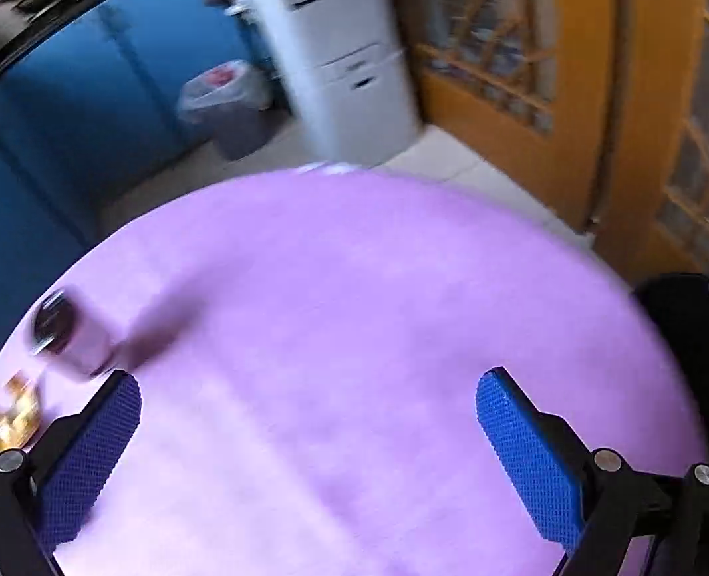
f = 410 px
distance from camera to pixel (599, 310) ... 19.7 cm.
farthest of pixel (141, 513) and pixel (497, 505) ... Pixel (141, 513).
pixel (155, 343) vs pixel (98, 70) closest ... Pixel (155, 343).
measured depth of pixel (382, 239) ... 25.8 cm.
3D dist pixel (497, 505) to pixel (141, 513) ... 18.9 cm.
